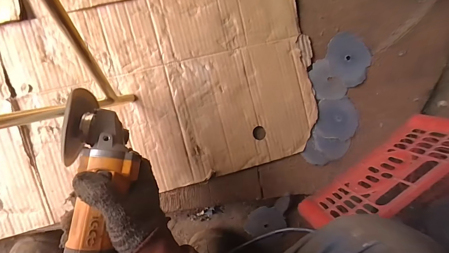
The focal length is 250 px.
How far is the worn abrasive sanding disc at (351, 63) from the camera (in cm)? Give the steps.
Endpoints: (348, 32), (348, 87)
True size ≈ 10.7 cm
Size in the image = 87 − 32 = 55 px
Depth = focal length × true size / size in the image = 250 × 10.7 / 55 = 48.6 cm
